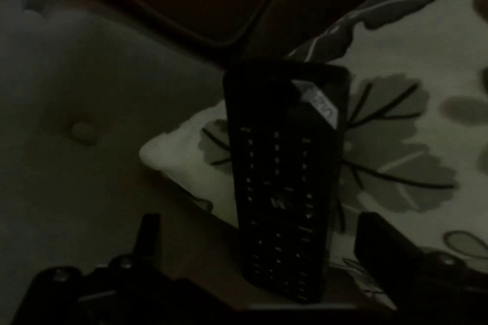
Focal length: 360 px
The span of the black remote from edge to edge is 2.2 inches.
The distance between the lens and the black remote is 7.5 inches.
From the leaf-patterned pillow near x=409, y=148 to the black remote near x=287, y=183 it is 2.4 inches.
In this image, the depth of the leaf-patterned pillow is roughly 7.1 inches.
